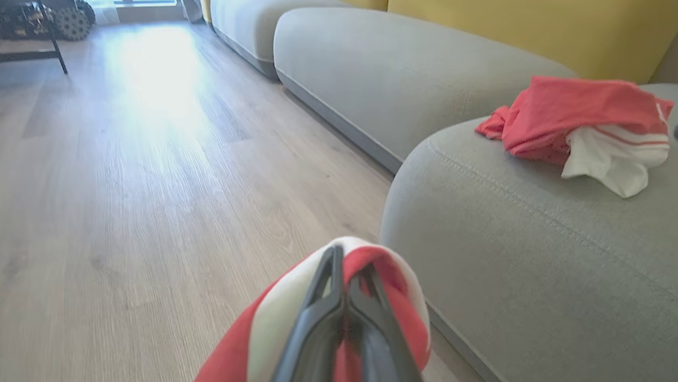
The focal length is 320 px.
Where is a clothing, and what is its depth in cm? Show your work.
Position in the image: (582, 124)
Endpoints: (561, 174), (591, 80)
Size in pixels = √((591 − 561)² + (174 − 80)²) = 99 px
Physical size ≈ 9.6 cm
Depth = focal length × physical size / size in pixels = 320 × 9.6 / 99 = 31.0 cm
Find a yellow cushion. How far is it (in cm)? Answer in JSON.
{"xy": [605, 31], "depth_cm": 87.0}
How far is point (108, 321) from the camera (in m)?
0.58
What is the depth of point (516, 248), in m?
0.36
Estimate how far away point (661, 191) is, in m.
0.35
